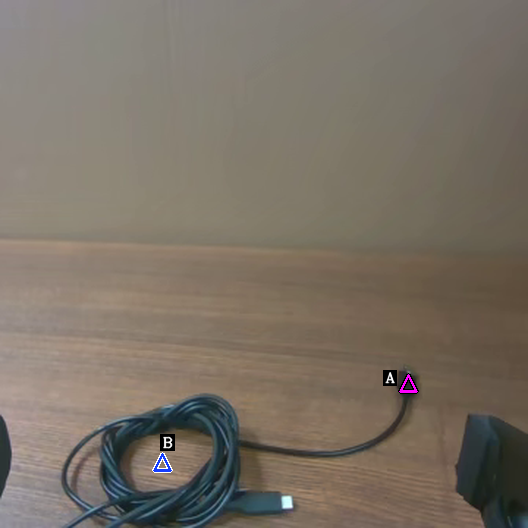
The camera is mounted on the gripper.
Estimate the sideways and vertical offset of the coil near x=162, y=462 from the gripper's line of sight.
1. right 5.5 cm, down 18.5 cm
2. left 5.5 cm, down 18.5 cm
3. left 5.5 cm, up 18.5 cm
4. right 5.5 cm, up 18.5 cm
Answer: 2
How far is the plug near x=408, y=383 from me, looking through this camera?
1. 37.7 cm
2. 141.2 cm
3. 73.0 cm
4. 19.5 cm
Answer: 1
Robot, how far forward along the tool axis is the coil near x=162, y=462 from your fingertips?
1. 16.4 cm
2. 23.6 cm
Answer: 1
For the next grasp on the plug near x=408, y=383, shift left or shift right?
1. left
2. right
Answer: 2
